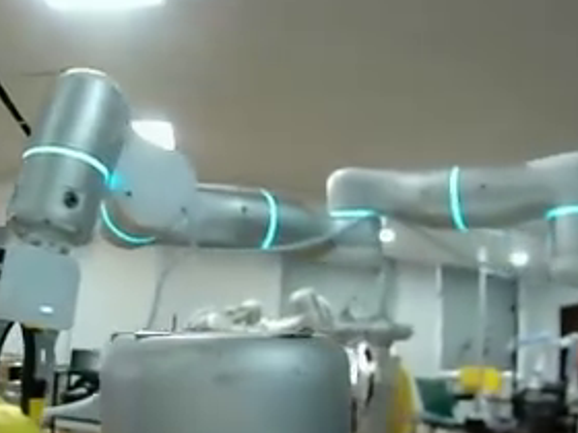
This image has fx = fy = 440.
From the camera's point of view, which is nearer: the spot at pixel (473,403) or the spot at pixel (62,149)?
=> spot at pixel (62,149)
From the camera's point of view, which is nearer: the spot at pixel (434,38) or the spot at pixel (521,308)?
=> spot at pixel (434,38)
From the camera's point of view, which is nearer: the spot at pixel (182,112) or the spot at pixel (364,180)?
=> spot at pixel (364,180)
